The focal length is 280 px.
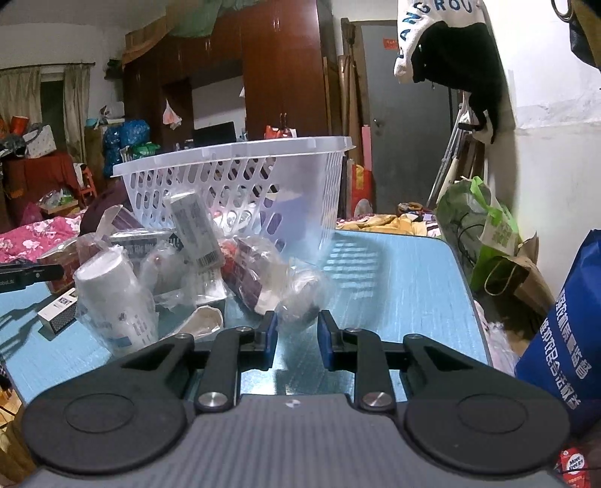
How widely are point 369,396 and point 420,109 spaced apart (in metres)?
2.649

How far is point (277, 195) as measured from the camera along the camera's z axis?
24.5cm

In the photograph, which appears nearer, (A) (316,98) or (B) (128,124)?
(A) (316,98)

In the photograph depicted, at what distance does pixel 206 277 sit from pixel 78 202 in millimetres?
3222

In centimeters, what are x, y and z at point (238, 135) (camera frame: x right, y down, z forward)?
(-65.9, -126.8, 289.5)

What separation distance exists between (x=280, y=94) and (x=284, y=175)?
2360 mm

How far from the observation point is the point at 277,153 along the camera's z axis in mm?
215

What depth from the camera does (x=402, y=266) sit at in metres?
0.278

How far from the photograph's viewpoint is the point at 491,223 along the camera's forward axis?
57.1 cm

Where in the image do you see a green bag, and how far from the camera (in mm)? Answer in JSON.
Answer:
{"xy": [477, 222], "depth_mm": 757}

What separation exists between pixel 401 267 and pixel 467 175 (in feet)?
4.528

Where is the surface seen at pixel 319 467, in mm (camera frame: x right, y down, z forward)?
(4, 39, 39)

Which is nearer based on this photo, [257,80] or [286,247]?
[286,247]

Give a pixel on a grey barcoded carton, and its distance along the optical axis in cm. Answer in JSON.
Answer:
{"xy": [195, 233], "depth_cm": 19.0}

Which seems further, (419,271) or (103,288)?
(419,271)

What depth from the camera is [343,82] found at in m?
2.279

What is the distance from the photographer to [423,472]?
35mm

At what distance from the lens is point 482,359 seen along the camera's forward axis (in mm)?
144

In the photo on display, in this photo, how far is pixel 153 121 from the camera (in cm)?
277.3

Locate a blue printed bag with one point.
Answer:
(564, 338)
